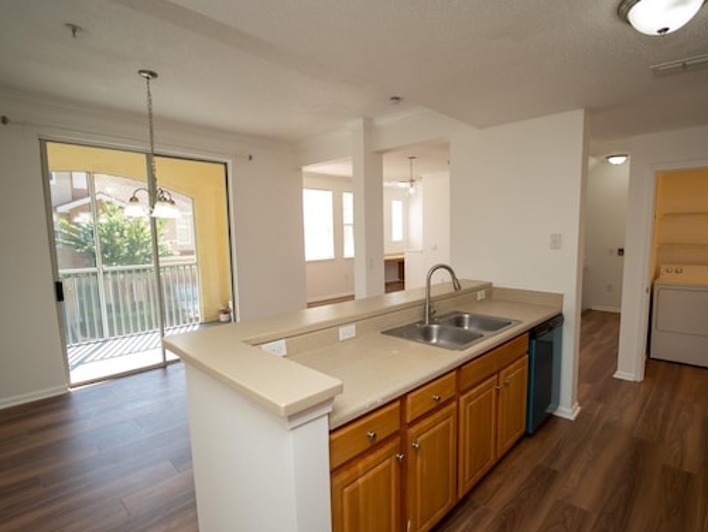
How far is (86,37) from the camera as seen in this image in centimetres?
241

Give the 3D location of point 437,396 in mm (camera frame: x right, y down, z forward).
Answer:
(387, 596, 1702)

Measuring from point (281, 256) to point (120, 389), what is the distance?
7.61ft

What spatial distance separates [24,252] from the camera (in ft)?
11.8

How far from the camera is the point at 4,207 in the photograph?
3494 mm

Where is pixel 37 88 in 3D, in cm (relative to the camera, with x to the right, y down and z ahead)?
(-251, -142, 337)

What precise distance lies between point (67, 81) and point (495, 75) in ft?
10.3

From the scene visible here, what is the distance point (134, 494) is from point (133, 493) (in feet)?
0.07

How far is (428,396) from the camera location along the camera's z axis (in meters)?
1.66

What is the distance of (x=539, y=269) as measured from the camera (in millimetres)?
2944

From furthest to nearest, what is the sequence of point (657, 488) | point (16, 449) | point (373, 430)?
point (16, 449), point (657, 488), point (373, 430)

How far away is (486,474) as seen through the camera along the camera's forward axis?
2241mm

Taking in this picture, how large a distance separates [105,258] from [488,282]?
381cm

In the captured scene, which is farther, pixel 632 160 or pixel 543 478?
pixel 632 160

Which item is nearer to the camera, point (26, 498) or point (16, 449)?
point (26, 498)

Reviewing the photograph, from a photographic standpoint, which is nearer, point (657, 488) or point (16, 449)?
point (657, 488)

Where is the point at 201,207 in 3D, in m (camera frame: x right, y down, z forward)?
(-1.98, -0.77, 5.30)

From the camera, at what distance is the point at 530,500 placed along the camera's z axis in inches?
79.2

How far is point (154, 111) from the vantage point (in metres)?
3.90

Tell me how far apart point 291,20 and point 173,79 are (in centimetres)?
178

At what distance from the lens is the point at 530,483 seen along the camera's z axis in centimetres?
215

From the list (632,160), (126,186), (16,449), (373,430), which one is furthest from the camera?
(126,186)

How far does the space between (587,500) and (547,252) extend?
168cm
